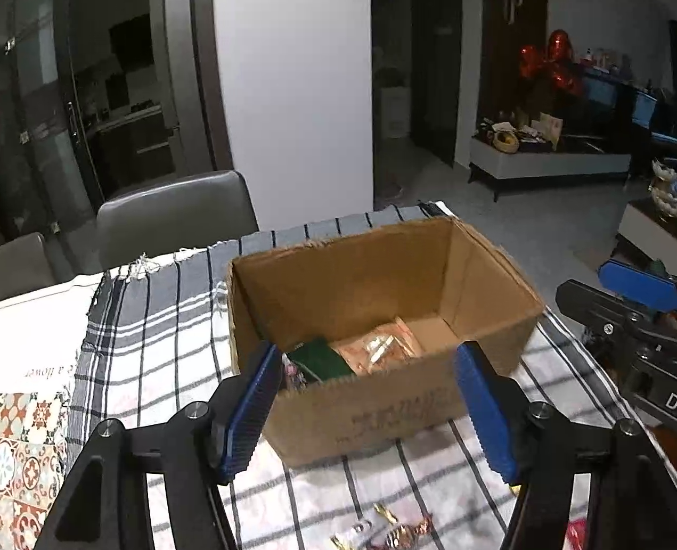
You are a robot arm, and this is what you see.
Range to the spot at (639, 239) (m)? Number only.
1.273
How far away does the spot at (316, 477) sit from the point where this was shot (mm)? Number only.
271
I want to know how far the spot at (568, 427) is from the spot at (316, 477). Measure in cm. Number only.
27.0
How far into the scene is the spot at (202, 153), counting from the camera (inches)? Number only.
50.6
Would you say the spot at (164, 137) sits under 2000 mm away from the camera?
No.
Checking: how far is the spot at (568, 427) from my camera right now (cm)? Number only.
6.4
